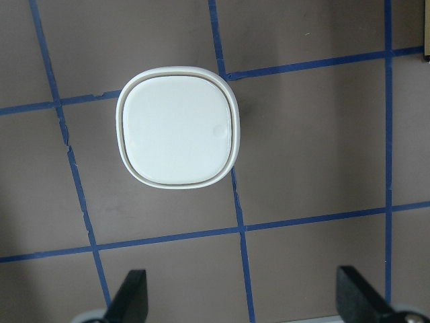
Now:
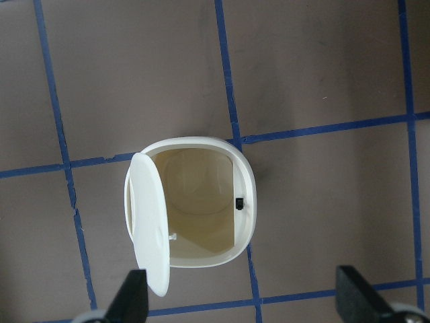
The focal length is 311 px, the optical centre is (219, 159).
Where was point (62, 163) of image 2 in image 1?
[52, 100]
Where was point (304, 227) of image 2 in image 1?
[285, 160]
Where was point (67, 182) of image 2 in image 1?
[59, 119]
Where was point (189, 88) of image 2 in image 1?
[175, 24]
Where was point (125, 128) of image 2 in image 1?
[113, 65]
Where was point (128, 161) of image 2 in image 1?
[117, 98]
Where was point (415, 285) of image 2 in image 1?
[384, 212]
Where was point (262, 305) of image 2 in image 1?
[246, 232]
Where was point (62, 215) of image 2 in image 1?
[56, 152]
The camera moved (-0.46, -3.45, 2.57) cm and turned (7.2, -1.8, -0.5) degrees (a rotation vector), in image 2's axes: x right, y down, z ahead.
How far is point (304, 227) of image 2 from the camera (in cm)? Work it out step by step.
In image 1: (285, 160)
Lens distortion: small
Corrected for the turn = (285, 160) rotated by (-7.2, 1.8, 0.5) degrees = (296, 200)
Disparity in y = 200 - 227 = -27 px
Pixels from centre = 200 - 159 = 41 px
Depth = (focal length * move down - pixels from centre * move ahead) / disparity = (311 * (-3.45) - 41 * 2.57) / (-27) = (-1072.95 - 105.37) / (-27) = -1178.32 / (-27) = 43.6 cm
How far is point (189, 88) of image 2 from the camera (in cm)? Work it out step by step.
In image 1: (175, 24)
Lens distortion: small
Corrected for the turn = (175, 24) rotated by (-7.2, 1.8, 0.5) degrees = (188, 68)
Disparity in y = 68 - 88 = -20 px
Pixels from centre = 68 - 159 = -91 px
Depth = (focal length * move down - pixels from centre * move ahead) / disparity = (311 * (-3.45) - (-91) * 2.57) / (-20) = (-1072.95 - (-233.87)) / (-20) = -839.08 / (-20) = 42.0 cm
